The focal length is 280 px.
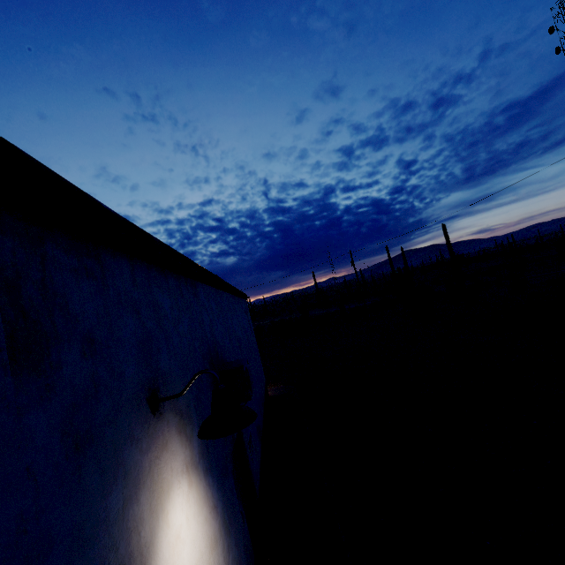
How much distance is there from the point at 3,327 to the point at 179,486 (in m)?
1.86

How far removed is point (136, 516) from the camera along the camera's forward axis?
1.63 m

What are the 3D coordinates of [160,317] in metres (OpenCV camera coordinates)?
(-1.17, 0.33, 2.69)

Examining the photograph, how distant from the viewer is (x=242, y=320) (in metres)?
9.82

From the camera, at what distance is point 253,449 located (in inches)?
231

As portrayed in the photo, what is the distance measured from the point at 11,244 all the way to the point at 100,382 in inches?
32.8

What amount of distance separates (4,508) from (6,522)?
0.15 feet

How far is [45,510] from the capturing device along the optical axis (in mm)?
1100

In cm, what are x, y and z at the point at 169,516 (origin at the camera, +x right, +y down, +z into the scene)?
(-79, 165, 199)

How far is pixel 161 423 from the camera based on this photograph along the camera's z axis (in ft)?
7.22

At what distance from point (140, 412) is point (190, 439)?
96 centimetres

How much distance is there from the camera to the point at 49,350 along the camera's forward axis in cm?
131

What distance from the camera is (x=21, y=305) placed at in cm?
122

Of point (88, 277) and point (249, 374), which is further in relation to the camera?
point (249, 374)

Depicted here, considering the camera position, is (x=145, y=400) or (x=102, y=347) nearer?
(x=102, y=347)

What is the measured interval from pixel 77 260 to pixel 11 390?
815 mm

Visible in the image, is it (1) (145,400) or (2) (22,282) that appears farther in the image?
(1) (145,400)

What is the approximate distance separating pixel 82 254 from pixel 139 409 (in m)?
1.09

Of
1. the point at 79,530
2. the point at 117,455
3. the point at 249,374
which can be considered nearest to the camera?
the point at 79,530

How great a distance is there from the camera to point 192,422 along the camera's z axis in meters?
2.85

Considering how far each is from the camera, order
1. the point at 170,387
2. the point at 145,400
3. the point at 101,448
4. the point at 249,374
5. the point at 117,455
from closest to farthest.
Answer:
the point at 101,448, the point at 117,455, the point at 145,400, the point at 170,387, the point at 249,374

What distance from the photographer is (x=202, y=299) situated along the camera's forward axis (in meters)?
4.62

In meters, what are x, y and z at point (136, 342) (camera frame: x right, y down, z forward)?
(-1.10, 0.45, 2.12)
